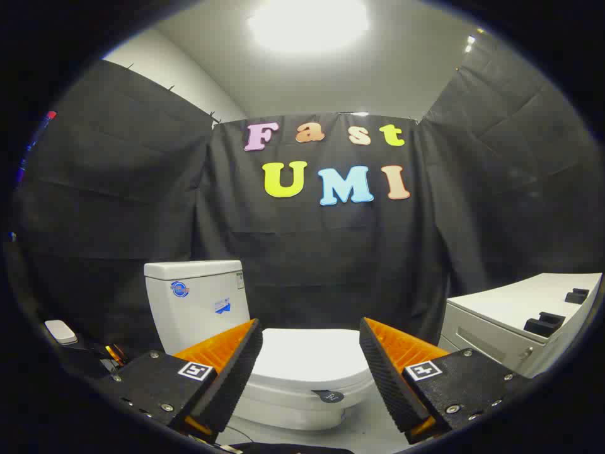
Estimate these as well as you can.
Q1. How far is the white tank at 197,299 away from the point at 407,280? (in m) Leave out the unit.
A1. 1.205

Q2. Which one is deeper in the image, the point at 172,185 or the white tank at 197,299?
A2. point at 172,185

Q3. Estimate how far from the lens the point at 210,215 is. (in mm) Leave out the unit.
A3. 1346

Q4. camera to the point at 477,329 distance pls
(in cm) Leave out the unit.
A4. 26.5

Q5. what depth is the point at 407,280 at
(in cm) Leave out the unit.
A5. 117.2

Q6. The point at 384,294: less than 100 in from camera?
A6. yes

